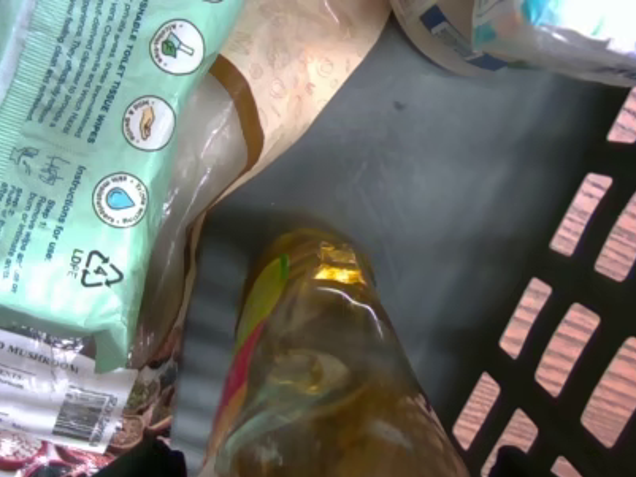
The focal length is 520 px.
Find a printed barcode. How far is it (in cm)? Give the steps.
Position in the image: (88, 406)
Edge pixels: (62, 407), (104, 423)
Span in pixels = √((104 - 62)² + (423 - 407)²) = 45 px
Real span ≈ 1.3 cm
Depth = focal length × real span / span in pixels = 520 × 1.3 / 45 = 15.0 cm
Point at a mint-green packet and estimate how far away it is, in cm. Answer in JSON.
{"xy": [0, 119], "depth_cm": 11.6}
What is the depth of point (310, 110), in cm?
15.7
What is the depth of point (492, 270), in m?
0.184
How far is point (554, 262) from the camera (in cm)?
16.3
